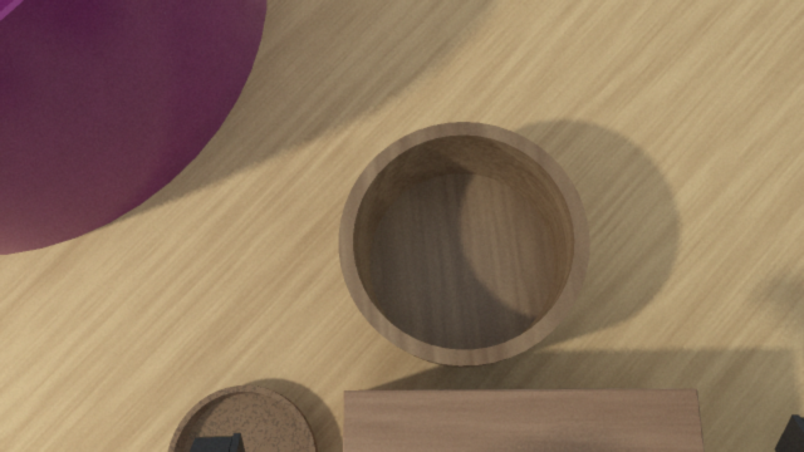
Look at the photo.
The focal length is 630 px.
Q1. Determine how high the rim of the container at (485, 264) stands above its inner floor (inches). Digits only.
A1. 1.4

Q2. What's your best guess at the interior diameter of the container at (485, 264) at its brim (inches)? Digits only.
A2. 2.6

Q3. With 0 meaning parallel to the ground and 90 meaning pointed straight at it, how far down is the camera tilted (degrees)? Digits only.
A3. 75

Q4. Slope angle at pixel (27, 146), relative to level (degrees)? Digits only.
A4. 87

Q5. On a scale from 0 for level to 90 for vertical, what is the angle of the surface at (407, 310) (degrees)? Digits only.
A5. 0

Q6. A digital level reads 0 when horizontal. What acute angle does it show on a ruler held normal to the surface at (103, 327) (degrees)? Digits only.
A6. 90

